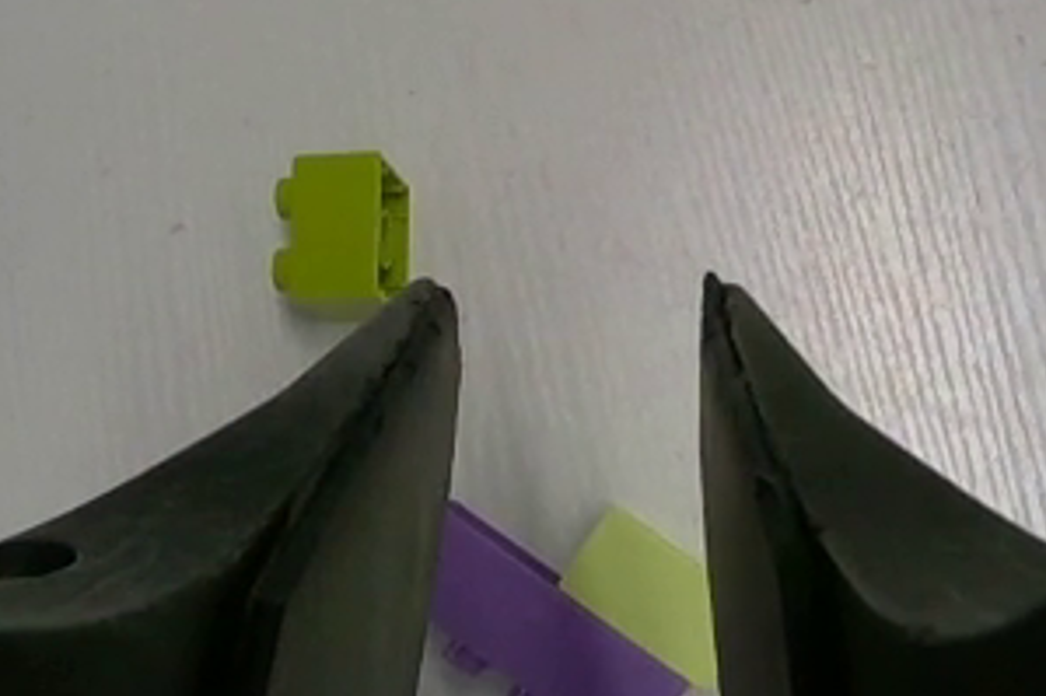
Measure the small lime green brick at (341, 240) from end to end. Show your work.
Actual size ≈ 3.3 cm
Edges: (341, 155), (341, 309)
Apparent size = 309 − 155 = 154 px
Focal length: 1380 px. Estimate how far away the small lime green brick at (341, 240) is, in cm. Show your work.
Distance = focal length × actual size / apparent size = 1380 × 3.3 / 154 = 29.6 cm
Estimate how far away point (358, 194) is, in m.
0.293
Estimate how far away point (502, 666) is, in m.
0.265
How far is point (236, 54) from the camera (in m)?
0.334
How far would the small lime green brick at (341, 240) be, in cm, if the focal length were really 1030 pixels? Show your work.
Distance = focal length × actual size / apparent size = 1030 × 3.3 / 154 = 22.1 cm
